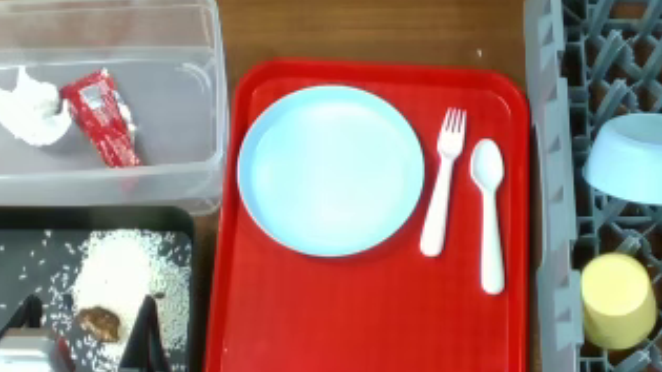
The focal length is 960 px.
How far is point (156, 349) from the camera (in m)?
0.74
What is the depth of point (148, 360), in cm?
69.1
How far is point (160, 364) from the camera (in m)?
0.74
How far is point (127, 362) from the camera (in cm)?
69.1
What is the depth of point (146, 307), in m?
0.73
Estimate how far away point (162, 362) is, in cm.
73.7
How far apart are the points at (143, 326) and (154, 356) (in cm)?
3.4
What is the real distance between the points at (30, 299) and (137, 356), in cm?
12.1
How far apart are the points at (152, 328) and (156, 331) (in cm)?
0.4
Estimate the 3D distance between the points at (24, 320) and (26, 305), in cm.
1.2
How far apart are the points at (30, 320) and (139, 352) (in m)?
0.12
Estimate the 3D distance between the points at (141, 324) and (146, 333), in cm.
0.9
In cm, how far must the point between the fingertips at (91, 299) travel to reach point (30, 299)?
4.8
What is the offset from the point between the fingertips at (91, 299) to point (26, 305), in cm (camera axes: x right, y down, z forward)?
-4.9, 0.5, -0.6
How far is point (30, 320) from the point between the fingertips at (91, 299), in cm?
5.3
